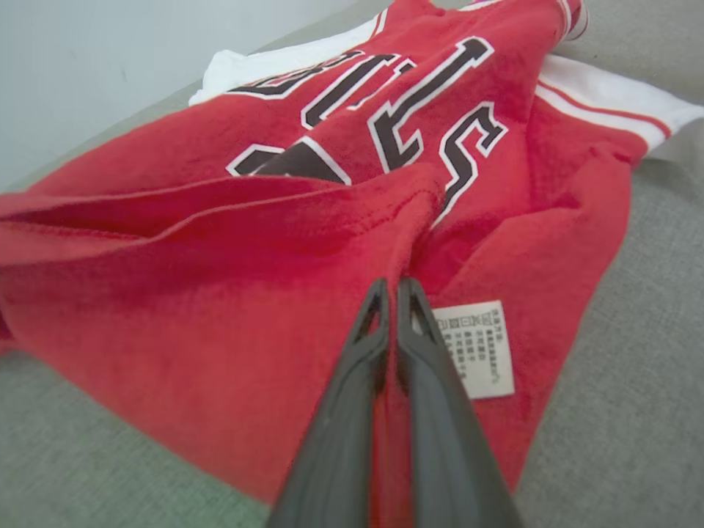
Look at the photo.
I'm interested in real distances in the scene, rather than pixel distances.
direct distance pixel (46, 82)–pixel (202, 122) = 375 millimeters.
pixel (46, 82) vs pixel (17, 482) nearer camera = Pixel (17, 482).
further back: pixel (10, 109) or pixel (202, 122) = Pixel (10, 109).
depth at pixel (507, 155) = 132 millimeters.
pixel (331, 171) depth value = 130 millimeters.
